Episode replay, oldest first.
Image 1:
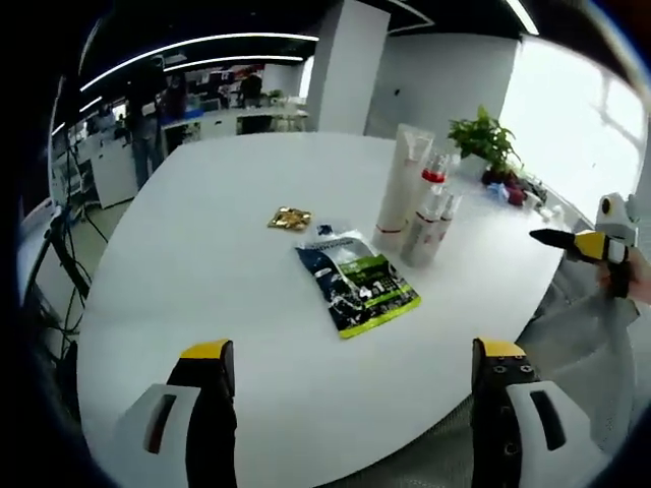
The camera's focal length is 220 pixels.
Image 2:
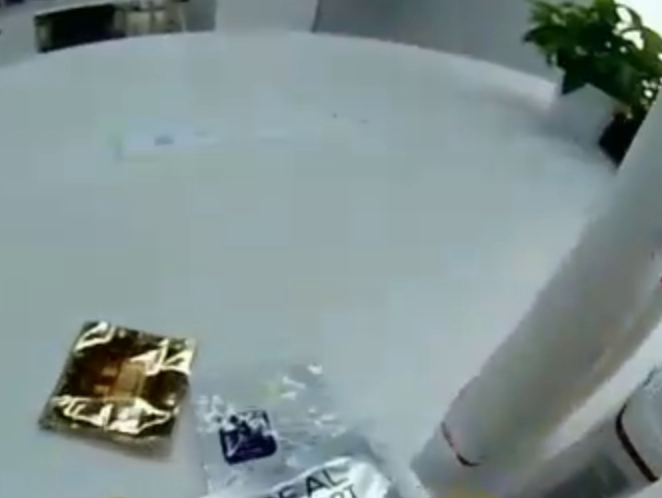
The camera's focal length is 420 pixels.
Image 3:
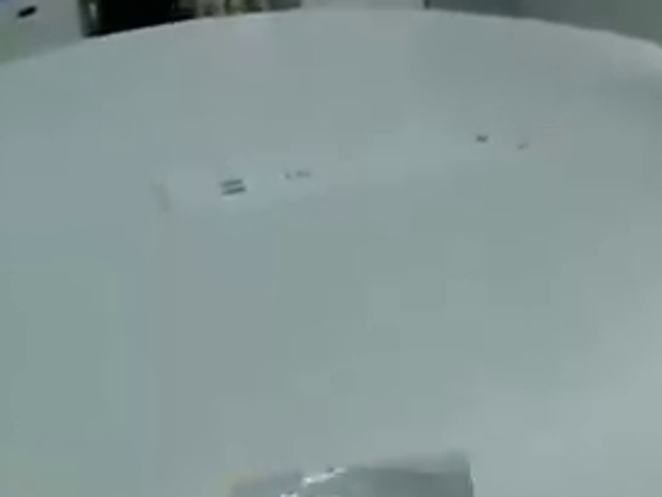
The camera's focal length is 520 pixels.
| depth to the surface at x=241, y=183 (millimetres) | 316 |
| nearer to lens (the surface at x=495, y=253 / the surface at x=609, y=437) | surface at x=609, y=437 |
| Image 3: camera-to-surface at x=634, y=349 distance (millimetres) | 216 |
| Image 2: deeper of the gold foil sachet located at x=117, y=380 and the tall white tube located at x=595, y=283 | gold foil sachet |
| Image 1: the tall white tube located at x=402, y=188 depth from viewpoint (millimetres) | 271 |
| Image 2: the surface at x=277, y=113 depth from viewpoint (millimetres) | 454 |
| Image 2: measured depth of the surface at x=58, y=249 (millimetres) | 227 |
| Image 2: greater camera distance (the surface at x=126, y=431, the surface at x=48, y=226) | surface at x=48, y=226 |
